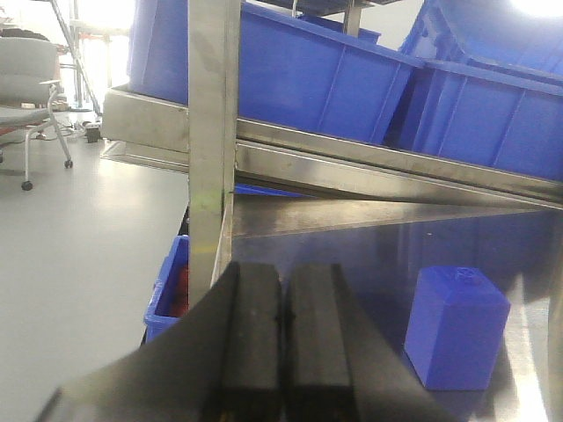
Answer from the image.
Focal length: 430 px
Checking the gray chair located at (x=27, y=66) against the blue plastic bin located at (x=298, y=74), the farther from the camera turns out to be the gray chair.
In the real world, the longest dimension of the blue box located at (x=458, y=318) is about 8.4cm.
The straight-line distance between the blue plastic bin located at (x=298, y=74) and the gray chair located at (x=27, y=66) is 239.5cm.
